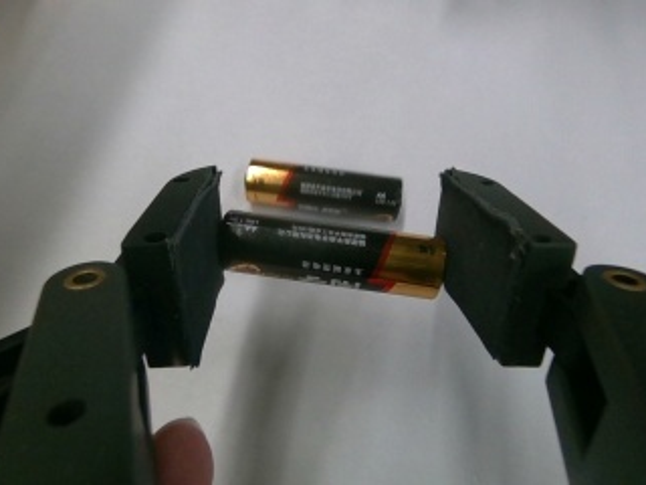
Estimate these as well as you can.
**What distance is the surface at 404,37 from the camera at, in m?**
Approximately 0.178 meters

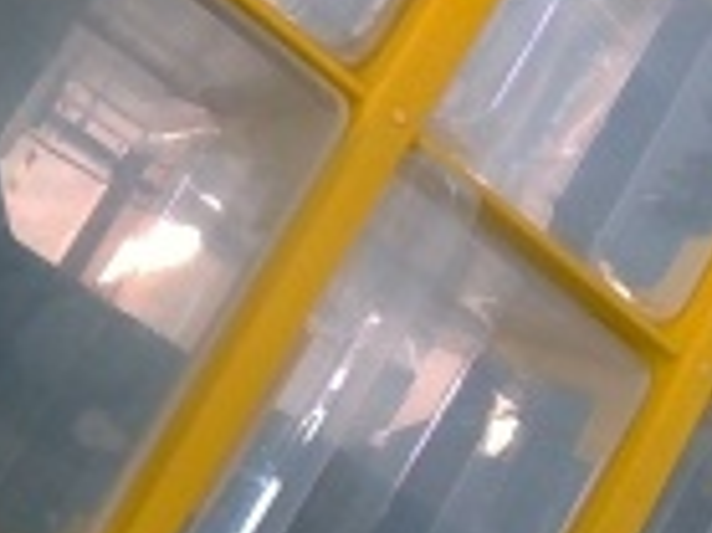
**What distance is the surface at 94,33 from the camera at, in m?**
Approximately 0.178 meters

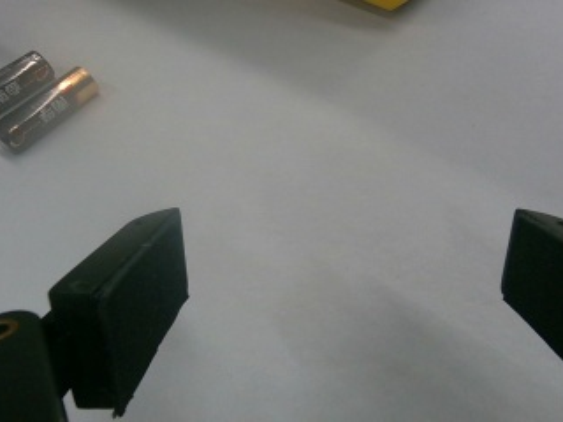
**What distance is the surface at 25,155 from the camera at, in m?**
Approximately 0.172 meters

